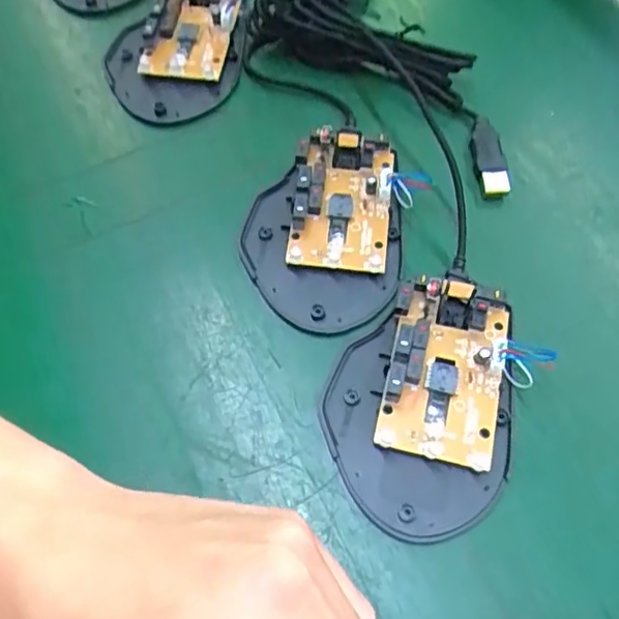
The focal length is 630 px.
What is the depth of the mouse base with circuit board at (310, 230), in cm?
28.3
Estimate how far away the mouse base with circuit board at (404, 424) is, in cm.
24.3
